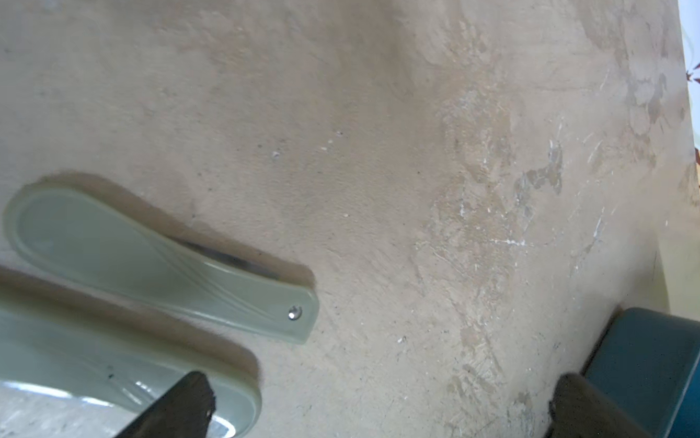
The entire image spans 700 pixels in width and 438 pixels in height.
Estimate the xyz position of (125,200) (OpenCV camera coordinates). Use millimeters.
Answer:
(-71, -6, 119)

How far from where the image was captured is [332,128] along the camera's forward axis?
149 mm

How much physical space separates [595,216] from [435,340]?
178 millimetres

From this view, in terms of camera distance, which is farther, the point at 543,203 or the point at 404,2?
the point at 543,203

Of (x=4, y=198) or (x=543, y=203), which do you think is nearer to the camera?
(x=4, y=198)

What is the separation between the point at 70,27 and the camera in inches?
4.18

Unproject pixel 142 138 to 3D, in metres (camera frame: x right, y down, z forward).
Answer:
(-0.066, -0.025, 0.119)

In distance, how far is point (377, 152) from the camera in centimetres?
16.1

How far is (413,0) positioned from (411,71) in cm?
3.1

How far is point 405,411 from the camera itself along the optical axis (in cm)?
19.3

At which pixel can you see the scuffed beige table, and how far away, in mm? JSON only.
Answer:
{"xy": [425, 103], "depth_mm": 171}

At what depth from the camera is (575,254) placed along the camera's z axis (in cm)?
26.0

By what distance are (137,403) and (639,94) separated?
0.39 m

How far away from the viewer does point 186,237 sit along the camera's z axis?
129mm

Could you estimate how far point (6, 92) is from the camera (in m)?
0.10

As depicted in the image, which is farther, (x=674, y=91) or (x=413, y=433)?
(x=674, y=91)

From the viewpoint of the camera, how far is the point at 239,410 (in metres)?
0.14

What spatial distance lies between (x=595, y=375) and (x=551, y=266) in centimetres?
10.3
